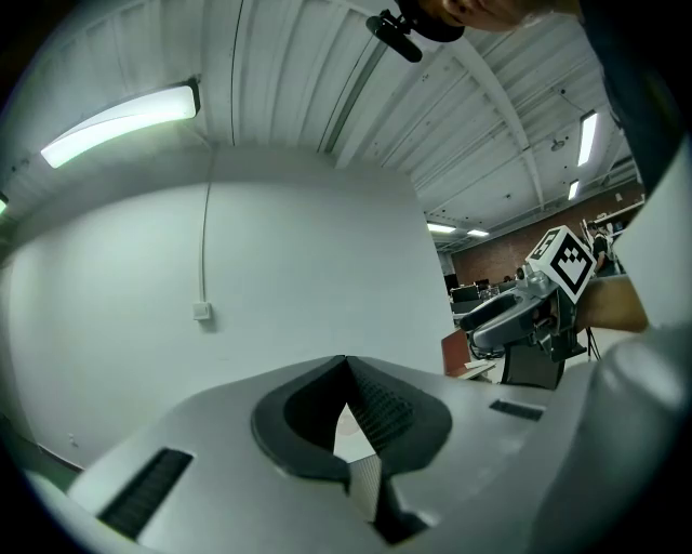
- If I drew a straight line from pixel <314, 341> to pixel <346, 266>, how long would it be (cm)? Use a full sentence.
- The estimated distance from pixel <346, 266> to pixel <314, 341> is 53.9 centimetres.
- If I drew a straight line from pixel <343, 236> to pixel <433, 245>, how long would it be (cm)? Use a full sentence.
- The estimated distance from pixel <433, 245> to pixel <343, 236> is 109.8 centimetres.
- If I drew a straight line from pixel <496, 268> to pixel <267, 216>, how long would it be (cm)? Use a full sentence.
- The estimated distance from pixel <267, 216> to pixel <496, 268> is 611.4 centimetres.
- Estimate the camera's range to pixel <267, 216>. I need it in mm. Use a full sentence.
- Pixel <267, 216> appears at a camera distance of 970 millimetres.
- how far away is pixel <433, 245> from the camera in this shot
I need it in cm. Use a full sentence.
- The camera sees pixel <433, 245> at a depth of 167.3 centimetres.
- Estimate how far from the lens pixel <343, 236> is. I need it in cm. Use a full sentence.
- The depth of pixel <343, 236> is 118.4 centimetres.
